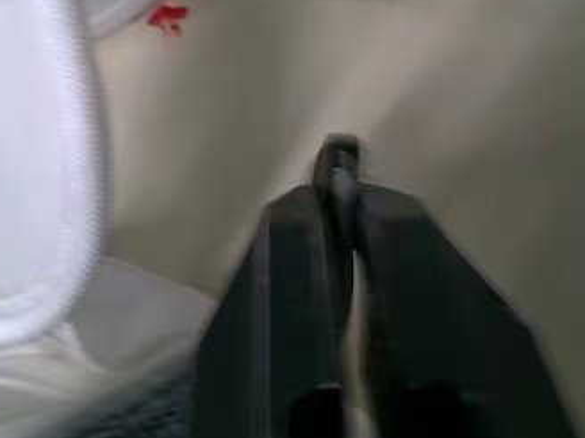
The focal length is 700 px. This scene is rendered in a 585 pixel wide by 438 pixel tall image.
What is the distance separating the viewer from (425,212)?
0.090 metres

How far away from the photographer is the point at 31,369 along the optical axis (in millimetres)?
113

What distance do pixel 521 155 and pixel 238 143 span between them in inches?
2.40

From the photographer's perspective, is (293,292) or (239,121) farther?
(239,121)

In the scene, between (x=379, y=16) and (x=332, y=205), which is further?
(x=379, y=16)

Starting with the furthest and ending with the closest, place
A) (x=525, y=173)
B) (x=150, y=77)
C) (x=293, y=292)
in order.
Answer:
(x=150, y=77)
(x=525, y=173)
(x=293, y=292)

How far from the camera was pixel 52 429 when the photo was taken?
0.333 feet

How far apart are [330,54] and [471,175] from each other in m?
0.044

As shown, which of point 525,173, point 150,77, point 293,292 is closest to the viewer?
point 293,292

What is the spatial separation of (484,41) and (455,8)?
1.1cm

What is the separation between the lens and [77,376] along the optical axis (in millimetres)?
110

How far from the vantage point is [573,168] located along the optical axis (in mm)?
123

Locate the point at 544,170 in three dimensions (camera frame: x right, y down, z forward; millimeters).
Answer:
(45, -9, 125)

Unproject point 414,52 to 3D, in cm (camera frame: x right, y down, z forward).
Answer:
(2.5, -3.5, 14.3)

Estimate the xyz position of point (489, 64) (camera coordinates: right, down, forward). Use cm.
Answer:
(3.9, -3.0, 13.5)

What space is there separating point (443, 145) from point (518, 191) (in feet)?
0.056

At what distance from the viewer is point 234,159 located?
0.505 ft

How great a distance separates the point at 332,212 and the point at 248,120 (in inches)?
2.56

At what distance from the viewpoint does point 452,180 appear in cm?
13.1

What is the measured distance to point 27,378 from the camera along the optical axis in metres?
0.112

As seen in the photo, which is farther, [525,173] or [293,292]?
[525,173]

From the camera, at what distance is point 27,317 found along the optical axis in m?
0.093

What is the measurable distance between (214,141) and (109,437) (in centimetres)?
7.8
